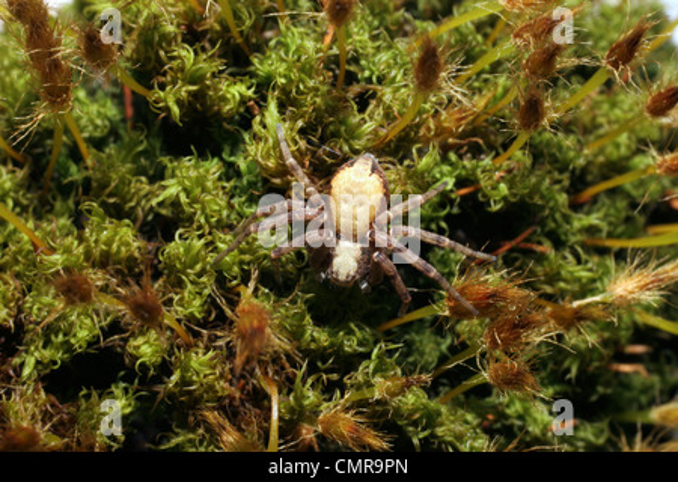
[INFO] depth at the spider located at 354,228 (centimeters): 5.7
